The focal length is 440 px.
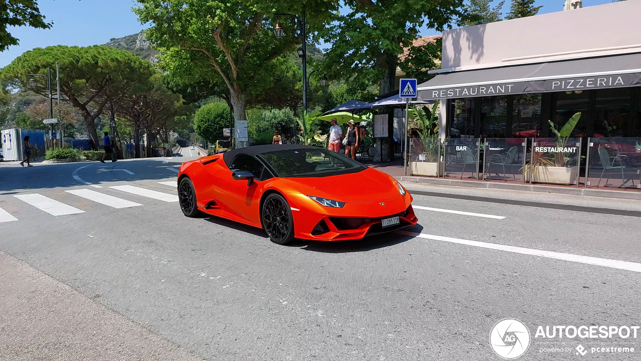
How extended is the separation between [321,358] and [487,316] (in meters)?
1.36

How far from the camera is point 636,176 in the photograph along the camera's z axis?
9.55 meters

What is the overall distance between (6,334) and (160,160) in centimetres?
2407

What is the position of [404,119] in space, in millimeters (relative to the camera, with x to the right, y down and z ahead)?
(4684, -3399, 24625)

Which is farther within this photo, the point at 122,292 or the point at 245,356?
the point at 122,292

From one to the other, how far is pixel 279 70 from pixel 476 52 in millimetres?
24547

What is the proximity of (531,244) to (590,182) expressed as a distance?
20.2 ft

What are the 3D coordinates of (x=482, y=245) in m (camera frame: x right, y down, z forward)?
(1.96, 0.79, 5.36)

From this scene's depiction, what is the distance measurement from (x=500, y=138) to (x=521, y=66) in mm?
4242

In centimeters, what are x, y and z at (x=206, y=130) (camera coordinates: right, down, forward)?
(-1847, -800, 7156)

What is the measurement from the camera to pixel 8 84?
40.1 metres

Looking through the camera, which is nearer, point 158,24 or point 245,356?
point 245,356

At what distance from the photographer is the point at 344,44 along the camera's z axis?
19094 millimetres

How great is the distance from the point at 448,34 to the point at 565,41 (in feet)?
13.5

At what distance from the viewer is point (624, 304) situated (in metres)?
3.49

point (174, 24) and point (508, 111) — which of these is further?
point (174, 24)

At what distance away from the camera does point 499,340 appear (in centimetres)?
300

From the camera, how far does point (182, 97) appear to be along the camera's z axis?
4494 cm

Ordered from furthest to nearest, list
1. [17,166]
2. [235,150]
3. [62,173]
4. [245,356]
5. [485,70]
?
[17,166], [62,173], [485,70], [235,150], [245,356]

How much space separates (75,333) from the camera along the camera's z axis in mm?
3354

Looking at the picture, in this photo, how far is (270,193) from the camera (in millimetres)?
5738

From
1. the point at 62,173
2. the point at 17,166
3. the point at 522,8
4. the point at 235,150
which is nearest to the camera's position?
the point at 235,150

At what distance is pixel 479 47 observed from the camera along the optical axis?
15.5 meters
